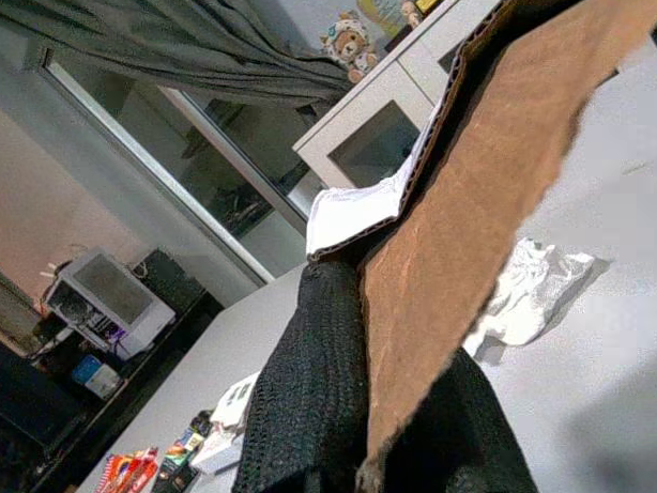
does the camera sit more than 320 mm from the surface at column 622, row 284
No.
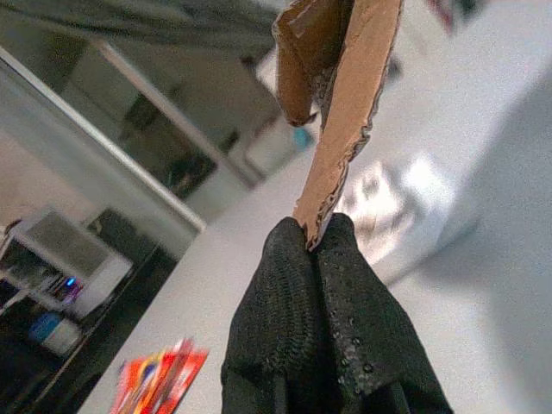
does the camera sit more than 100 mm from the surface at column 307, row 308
No.
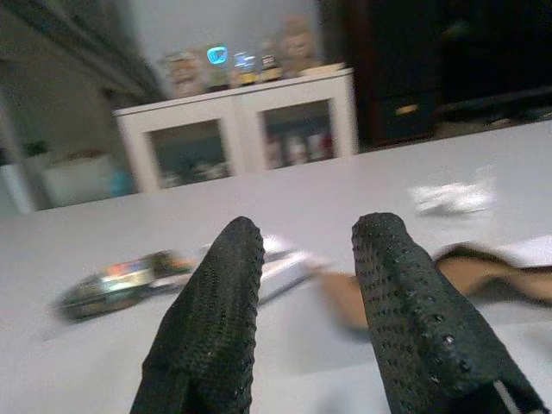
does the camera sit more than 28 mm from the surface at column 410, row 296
Yes.
